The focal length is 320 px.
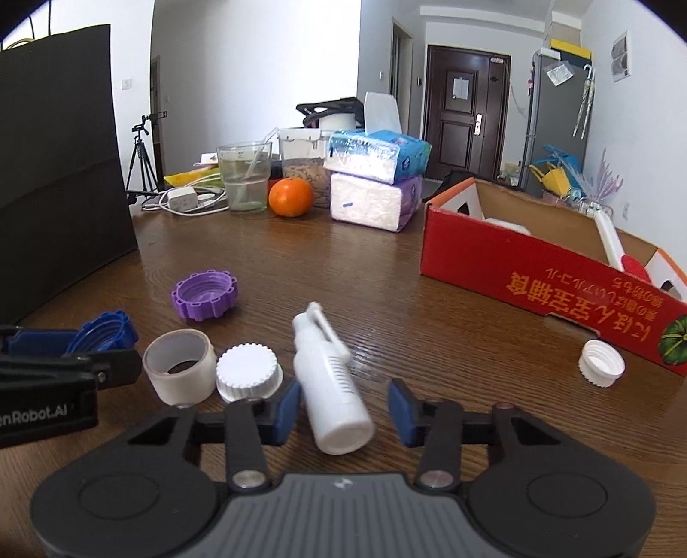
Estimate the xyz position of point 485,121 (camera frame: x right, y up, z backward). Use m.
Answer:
(1.918, 2.578, -3.505)

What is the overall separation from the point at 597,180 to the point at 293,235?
2.40 metres

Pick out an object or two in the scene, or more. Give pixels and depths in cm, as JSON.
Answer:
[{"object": "white spray bottle", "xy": [331, 374], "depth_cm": 13.7}, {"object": "red cardboard box", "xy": [537, 275], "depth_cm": 23.8}, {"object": "small white cap", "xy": [601, 363], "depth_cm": 18.1}]

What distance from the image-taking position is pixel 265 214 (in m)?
0.45

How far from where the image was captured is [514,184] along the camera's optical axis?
3028mm

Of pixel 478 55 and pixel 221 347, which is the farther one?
pixel 478 55

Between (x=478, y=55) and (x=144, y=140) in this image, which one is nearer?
(x=144, y=140)

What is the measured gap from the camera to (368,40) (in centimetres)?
204.0

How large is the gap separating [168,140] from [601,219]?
454.3 centimetres

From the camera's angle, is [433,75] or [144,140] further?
[433,75]

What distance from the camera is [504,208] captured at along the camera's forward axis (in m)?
0.42

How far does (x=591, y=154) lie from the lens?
1776 millimetres

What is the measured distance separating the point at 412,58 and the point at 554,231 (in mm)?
4058

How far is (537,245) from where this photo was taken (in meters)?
0.23

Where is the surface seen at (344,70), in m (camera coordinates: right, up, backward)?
(-0.003, 1.989, -2.106)

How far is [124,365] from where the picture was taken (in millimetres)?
132

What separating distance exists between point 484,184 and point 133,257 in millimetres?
496

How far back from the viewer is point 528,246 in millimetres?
230
